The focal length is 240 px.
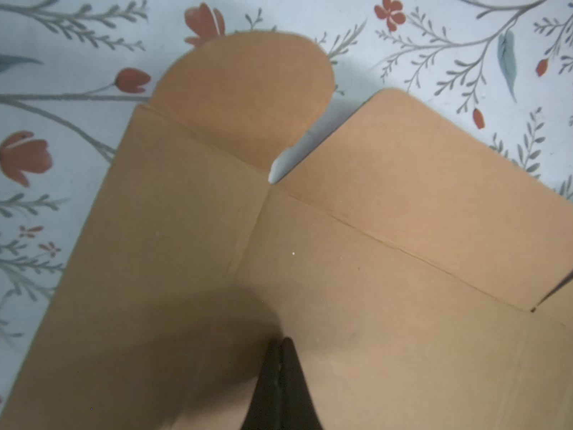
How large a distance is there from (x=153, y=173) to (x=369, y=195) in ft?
0.276

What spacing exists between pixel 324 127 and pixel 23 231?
0.113 m

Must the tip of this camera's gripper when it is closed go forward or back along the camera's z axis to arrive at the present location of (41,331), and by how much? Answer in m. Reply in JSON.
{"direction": "back", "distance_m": 0.020}

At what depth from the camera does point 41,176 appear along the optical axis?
7.8 cm

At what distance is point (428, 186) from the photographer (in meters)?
0.108

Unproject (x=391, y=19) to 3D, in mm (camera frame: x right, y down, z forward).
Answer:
(46, -81, 108)

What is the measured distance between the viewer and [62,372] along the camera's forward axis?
0.078m

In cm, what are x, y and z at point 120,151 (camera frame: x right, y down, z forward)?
(-5.6, -2.0, 7.9)

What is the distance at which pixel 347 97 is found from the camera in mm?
104

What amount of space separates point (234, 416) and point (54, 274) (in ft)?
0.268

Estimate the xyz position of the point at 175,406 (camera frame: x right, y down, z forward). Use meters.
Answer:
(-0.041, 0.066, 0.088)

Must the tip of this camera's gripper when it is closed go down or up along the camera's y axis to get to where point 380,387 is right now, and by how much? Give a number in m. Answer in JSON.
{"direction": "down", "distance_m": 0.023}

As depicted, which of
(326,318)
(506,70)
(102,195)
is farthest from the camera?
(506,70)

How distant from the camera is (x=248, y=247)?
0.303ft

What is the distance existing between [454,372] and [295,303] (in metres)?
0.090

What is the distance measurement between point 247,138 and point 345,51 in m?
0.056

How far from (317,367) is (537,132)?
15.9 cm

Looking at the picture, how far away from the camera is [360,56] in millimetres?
105

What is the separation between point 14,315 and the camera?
77mm

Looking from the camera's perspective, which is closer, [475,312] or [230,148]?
[230,148]

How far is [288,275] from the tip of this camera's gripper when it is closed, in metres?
0.028

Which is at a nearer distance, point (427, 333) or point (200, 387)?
point (200, 387)

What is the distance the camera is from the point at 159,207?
83 mm

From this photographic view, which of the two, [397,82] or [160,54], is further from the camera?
[397,82]

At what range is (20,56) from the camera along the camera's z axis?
7.5 centimetres

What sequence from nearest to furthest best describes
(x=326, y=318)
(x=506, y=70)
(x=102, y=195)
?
(x=102, y=195) → (x=326, y=318) → (x=506, y=70)

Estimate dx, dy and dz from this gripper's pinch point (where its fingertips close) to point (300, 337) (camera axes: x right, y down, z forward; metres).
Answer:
(0.008, -0.003, 0.005)
